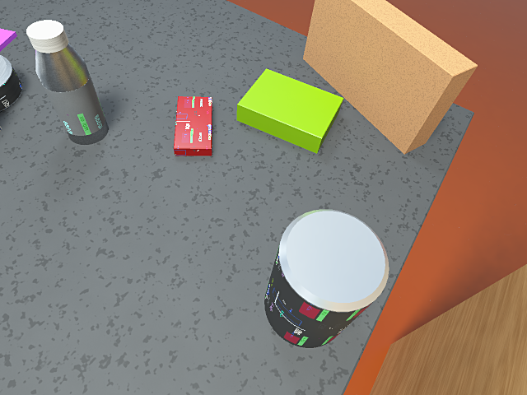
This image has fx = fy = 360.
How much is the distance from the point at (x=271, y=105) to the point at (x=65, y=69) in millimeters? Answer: Approx. 217 mm.
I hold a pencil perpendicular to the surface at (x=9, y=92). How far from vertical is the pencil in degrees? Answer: Approx. 90 degrees.
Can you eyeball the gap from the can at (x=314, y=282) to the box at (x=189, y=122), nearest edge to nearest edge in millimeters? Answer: Approx. 159 mm.
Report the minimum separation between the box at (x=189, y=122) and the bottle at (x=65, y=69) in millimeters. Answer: Approx. 78 mm.
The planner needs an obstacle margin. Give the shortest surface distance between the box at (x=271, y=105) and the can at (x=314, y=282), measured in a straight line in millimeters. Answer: Approx. 149 mm.
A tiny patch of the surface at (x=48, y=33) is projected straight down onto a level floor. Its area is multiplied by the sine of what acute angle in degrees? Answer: Approx. 90 degrees.
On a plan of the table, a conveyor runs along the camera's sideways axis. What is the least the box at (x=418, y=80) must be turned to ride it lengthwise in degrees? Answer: Approx. 57 degrees.
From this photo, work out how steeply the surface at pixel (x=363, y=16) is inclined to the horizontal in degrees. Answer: Approx. 90 degrees.
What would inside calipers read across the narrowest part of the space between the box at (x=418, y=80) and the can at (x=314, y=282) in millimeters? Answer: Approx. 199 mm.
